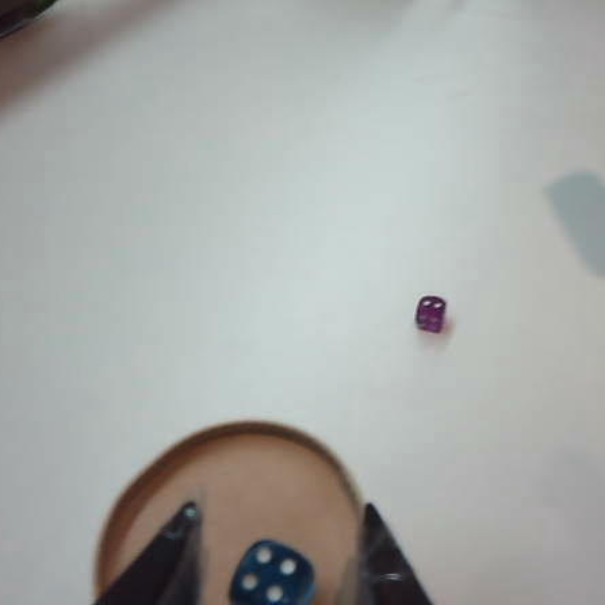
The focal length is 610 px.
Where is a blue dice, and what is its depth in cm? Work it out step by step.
Pixel: (274, 574)
Opposite edges: (236, 571), (313, 571)
Size in pixels = 313 − 236 = 77 px
Real size ≈ 1.4 cm
Depth = focal length × real size ÷ size in pixels = 610 × 1.4 ÷ 77 = 11.1 cm
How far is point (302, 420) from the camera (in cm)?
24.6
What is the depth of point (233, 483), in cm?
13.0
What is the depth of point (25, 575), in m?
0.208
